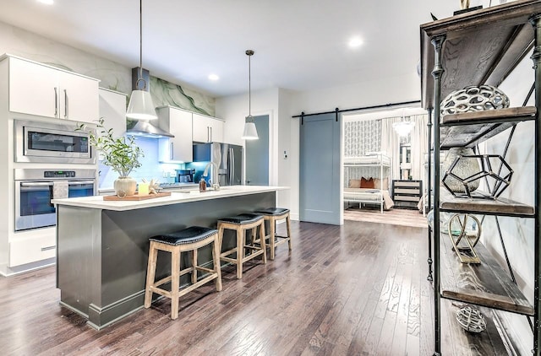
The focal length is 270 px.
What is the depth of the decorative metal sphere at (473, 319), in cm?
185.8
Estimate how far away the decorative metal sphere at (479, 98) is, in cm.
124.3
